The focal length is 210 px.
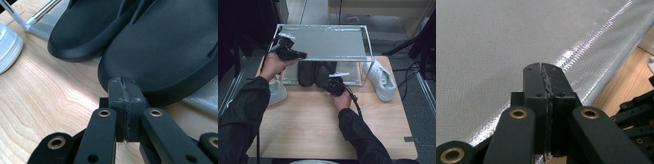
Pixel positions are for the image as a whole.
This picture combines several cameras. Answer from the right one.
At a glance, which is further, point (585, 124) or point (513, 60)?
point (513, 60)

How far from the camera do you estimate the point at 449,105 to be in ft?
0.47

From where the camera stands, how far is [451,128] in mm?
133

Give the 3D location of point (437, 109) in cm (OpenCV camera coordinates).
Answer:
(-7.7, 2.0, 14.0)

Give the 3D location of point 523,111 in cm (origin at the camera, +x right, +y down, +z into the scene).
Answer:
(-0.8, 1.1, 7.6)

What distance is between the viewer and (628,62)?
427mm

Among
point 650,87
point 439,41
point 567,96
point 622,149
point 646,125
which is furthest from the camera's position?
point 650,87

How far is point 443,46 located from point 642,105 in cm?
23.2

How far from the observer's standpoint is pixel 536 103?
0.08m

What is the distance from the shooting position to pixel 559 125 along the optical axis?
8.8cm

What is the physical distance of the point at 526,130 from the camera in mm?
67

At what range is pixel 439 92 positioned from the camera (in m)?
0.15

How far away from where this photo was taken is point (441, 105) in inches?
5.62

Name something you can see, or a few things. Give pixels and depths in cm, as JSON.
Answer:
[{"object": "top shelf", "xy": [436, 35], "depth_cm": 17.2}]

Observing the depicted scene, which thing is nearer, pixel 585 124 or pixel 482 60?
pixel 585 124

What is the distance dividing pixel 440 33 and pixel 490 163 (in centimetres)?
15.8

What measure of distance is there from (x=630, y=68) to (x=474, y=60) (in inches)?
13.16

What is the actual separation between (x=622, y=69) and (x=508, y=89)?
30.6cm
